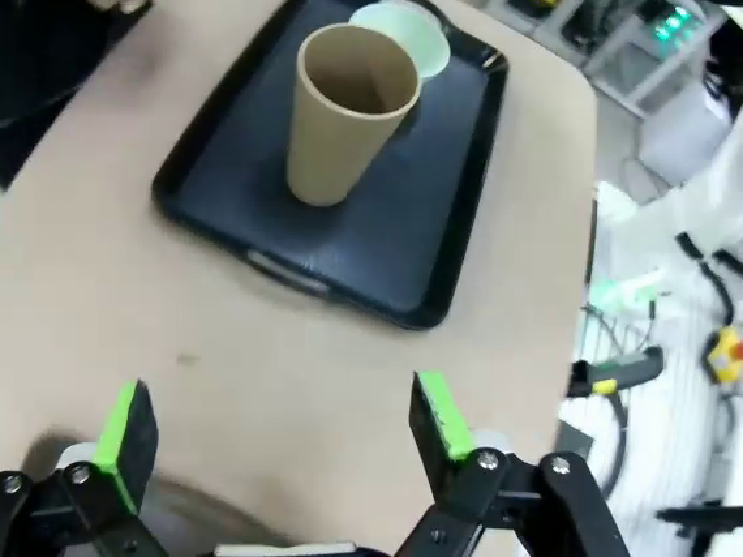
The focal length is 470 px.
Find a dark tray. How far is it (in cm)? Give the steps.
Pixel: (385, 251)
Edges: (229, 70), (476, 210)
Size in pixels = √((476 - 229)² + (210 - 70)²) = 284 px
Actual size ≈ 29.1 cm
Depth = focal length × actual size / size in pixels = 470 × 29.1 / 284 = 48.2 cm
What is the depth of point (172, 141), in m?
0.452
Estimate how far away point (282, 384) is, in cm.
39.1
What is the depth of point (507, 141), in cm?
53.3
